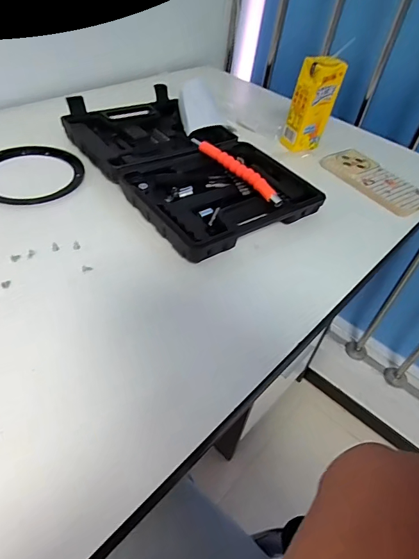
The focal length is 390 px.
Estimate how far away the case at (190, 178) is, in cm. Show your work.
Endpoints: (66, 98), (261, 228)
Actual size ≈ 32.2 cm
Size in the image = √((261 − 66)² + (228 − 98)²) = 234 px
Depth = focal length × actual size / size in the image = 390 × 32.2 / 234 = 53.7 cm
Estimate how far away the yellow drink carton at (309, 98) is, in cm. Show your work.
Endpoints: (329, 55), (293, 152)
Actual size ≈ 15.7 cm
Size in the image = √((329 − 293)² + (152 − 55)²) = 103 px
Depth = focal length × actual size / size in the image = 390 × 15.7 / 103 = 59.4 cm
